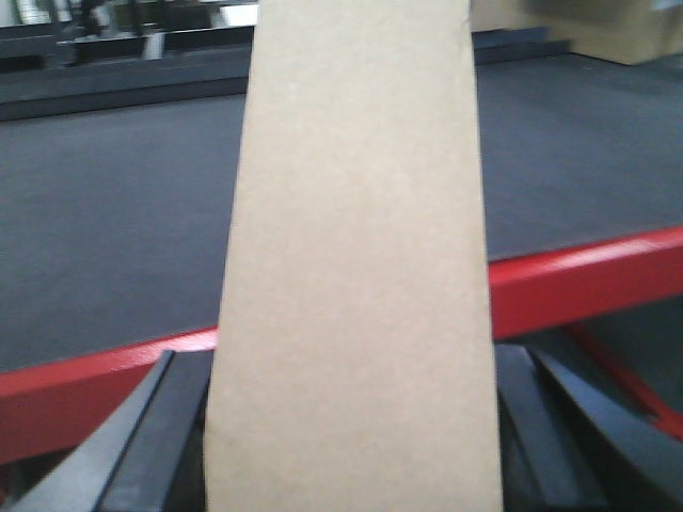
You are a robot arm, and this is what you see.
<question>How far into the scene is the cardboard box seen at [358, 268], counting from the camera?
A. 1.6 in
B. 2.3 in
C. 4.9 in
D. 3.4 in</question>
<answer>D.</answer>
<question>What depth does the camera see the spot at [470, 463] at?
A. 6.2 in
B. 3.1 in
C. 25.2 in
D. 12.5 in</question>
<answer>B.</answer>
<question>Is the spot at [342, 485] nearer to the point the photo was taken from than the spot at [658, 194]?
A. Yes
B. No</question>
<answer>A.</answer>
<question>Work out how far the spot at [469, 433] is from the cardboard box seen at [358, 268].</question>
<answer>1.2 in</answer>
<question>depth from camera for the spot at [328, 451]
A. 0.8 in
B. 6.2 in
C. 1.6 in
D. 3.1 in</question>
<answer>D.</answer>
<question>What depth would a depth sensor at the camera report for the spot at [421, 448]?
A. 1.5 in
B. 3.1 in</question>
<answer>B.</answer>
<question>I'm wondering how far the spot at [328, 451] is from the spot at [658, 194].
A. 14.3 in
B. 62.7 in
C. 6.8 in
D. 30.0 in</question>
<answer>D.</answer>
